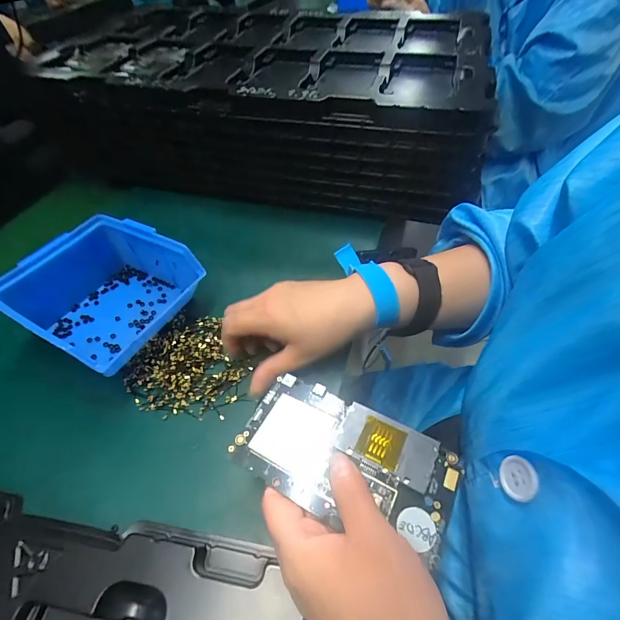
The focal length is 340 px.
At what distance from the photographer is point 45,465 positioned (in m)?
0.254

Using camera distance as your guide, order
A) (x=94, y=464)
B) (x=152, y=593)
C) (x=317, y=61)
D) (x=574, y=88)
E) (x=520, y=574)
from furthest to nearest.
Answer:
(x=574, y=88) → (x=317, y=61) → (x=94, y=464) → (x=152, y=593) → (x=520, y=574)

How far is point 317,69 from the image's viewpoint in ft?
1.379

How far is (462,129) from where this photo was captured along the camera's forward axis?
0.316 m

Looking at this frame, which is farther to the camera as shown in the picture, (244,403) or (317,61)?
(317,61)

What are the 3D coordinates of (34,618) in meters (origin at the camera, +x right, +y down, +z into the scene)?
(-0.159, 0.178, 0.195)

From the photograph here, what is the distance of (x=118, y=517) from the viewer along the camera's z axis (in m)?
0.232

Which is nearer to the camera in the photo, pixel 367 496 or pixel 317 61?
pixel 367 496

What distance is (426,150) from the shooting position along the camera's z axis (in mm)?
334

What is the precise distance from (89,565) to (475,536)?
221 mm

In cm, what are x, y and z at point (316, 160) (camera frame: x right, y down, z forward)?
(0.7, -16.7, 37.7)

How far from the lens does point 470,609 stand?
0.212 m

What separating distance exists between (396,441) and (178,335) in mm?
213

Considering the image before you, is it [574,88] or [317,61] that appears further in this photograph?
[574,88]

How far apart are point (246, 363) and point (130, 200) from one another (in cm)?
31.4

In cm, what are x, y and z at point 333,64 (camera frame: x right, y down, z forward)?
(3.1, -32.3, 44.5)

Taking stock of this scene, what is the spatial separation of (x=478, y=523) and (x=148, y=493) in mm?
214

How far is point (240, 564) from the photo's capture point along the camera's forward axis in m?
0.207

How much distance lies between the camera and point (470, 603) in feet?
0.699

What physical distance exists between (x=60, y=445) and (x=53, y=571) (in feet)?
0.294

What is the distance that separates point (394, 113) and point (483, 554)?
343 mm

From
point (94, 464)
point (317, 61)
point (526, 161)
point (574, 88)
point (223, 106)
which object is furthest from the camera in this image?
point (526, 161)

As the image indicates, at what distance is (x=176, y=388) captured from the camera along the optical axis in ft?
0.930
